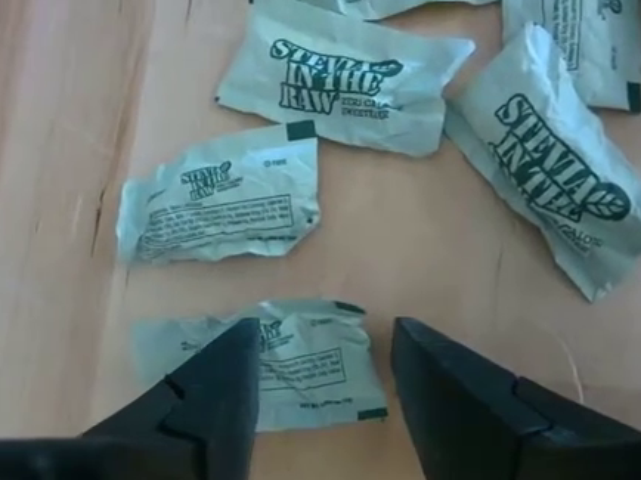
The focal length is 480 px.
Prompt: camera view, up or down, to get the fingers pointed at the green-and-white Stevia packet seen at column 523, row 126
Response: up

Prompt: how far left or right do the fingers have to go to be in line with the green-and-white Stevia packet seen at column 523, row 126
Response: 36 mm to the right

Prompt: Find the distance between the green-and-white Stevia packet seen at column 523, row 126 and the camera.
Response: 96 mm

